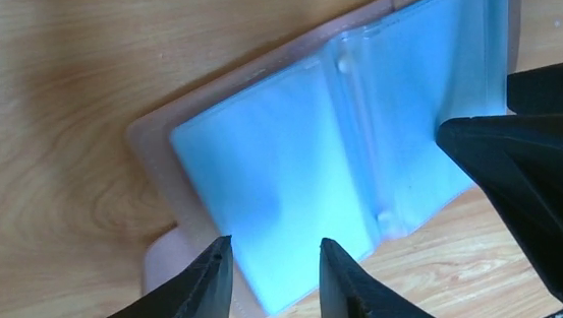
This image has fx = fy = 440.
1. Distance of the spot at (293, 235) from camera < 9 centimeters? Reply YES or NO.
NO
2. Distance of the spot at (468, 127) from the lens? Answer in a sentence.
The estimated depth of the spot at (468, 127) from the camera is 16.6 centimeters.
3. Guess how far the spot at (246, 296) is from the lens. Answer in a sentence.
The spot at (246, 296) is at a depth of 18.5 centimeters.
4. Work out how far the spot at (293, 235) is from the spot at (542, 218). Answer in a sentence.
The distance separating the spot at (293, 235) and the spot at (542, 218) is roughly 9.3 centimeters.
